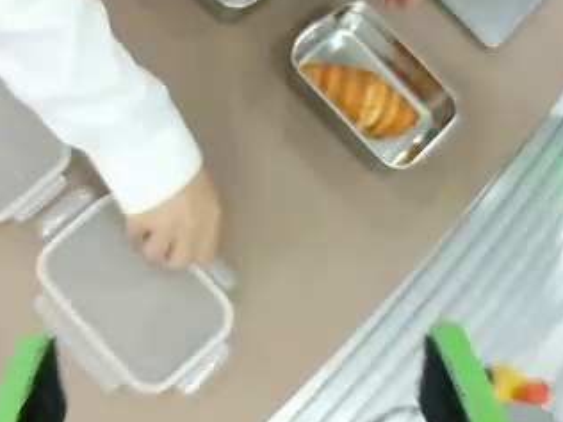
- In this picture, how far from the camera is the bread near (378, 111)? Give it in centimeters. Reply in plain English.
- The depth of the bread near (378, 111) is 70.0 cm.
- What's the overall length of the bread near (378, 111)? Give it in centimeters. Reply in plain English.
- The real-world length of the bread near (378, 111) comes to approximately 10.9 cm.
